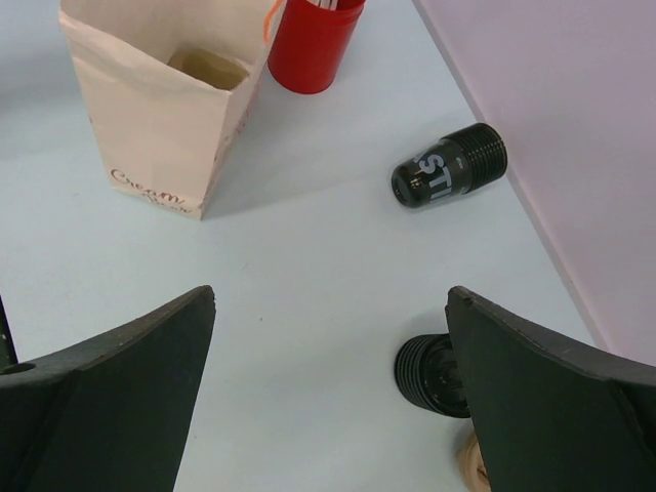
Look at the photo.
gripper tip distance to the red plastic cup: 0.449 m.
